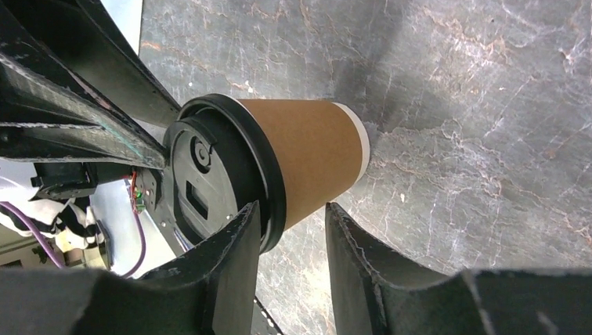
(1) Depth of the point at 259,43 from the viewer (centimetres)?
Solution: about 27.5 centimetres
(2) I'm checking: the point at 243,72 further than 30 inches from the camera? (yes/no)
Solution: no
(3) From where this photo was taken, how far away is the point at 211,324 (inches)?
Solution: about 2.5 inches
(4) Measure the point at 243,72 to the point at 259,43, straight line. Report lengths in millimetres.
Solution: about 34 millimetres
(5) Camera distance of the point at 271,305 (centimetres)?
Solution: about 35.8 centimetres
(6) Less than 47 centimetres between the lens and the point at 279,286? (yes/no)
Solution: yes
